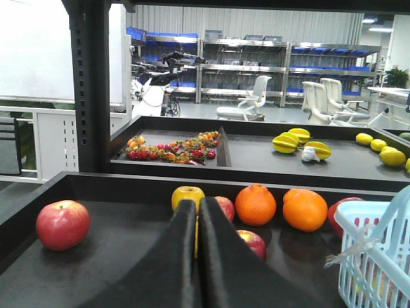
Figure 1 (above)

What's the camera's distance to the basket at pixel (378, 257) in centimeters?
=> It's roughly 39.1 centimetres from the lens.
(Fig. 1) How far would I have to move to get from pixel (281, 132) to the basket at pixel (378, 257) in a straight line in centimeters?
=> Around 119.9 centimetres, point to point.
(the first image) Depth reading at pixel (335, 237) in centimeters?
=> Its depth is about 70.9 centimetres.
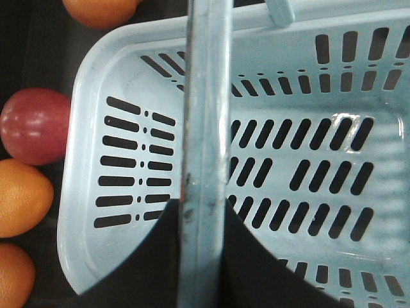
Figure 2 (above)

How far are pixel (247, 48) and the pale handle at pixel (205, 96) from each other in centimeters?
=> Close to 15.0 centimetres.
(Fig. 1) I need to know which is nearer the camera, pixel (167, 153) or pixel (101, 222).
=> That's pixel (101, 222).
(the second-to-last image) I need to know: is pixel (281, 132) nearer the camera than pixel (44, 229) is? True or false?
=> False
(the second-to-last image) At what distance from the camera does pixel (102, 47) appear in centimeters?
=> 80.4 centimetres or so.
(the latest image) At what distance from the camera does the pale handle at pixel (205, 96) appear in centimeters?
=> Roughly 8.5 centimetres.
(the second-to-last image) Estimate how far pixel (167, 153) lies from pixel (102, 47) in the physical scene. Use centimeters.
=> I'd say 47.4 centimetres.
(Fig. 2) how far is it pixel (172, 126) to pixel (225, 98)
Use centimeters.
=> Somewhere around 25.0 centimetres.
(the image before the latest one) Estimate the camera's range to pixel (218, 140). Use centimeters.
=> 139.0 centimetres from the camera.
